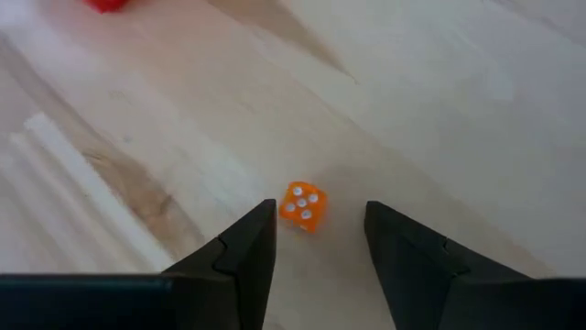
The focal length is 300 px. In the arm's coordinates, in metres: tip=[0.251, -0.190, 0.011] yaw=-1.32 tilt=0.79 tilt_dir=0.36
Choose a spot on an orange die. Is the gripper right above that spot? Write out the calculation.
Orange die: at (302, 206)
Where the gripper would land: (322, 220)
Error right in the picture ≈ -0.008 m
Error up in the picture ≈ 0.005 m
Picture right, in the arm's axes = (cos(yaw), sin(yaw)) = (cos(-1.32), sin(-1.32)) = (0.248, -0.969)
Picture up, in the arm's axes = (-sin(yaw), cos(yaw)) = (0.969, 0.248)
Move = error right × picture right + error up × picture up = -0.008 × (0.248, -0.969) + 0.005 × (0.969, 0.248) = (0.003, 0.009) m
Goal = tip + move = (0.251, -0.190) + (0.003, 0.009) = (0.254, -0.181) m
Distance to move = √(0.003² + 0.009²) = 0.009 m
Lined up (within 0.02 m)? 0.009 < 0.02, so yes
